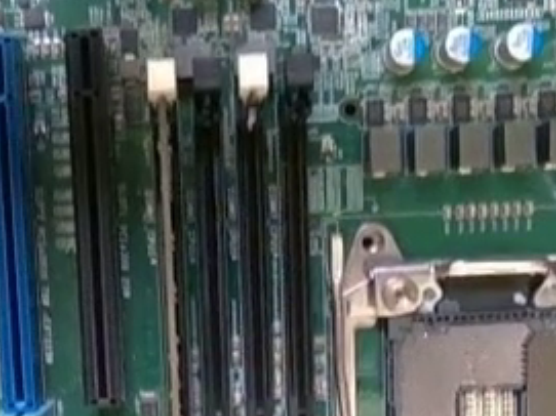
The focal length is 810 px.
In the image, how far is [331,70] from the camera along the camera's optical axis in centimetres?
20.6

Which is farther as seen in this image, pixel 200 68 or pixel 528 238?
pixel 528 238

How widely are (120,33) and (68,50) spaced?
0.054ft

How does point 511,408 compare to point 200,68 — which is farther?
point 511,408

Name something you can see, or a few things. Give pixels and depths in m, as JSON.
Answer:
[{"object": "ram", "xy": [169, 322], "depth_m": 0.197}]

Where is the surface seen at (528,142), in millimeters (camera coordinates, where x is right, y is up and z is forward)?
(57, 14, 205)

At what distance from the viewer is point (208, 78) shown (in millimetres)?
182

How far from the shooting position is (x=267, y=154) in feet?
0.66

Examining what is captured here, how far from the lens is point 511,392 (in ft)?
0.68

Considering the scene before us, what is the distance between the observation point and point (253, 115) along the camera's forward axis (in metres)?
0.19

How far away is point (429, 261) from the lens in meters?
0.21

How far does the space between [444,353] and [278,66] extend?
8.1 centimetres

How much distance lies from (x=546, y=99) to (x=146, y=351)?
0.11m

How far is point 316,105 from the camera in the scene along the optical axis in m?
0.21

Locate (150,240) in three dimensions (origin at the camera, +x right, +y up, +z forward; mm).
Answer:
(-31, -8, 199)

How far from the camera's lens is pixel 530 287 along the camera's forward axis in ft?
0.69

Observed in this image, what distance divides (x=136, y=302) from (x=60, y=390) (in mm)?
30
